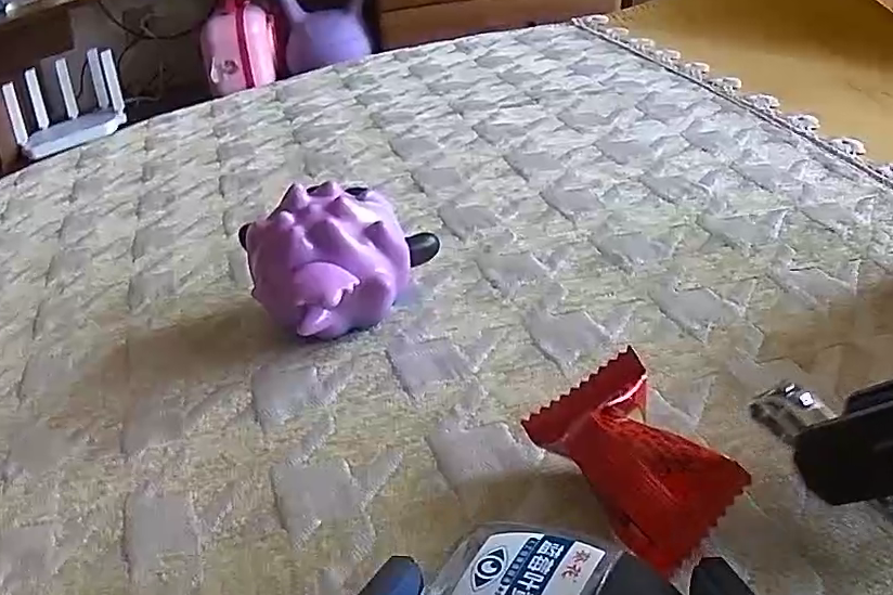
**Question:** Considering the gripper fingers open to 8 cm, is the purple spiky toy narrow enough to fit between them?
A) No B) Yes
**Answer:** B)

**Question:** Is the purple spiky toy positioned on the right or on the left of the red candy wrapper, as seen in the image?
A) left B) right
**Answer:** A)

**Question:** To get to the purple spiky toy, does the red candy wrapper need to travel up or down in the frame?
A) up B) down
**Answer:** A)

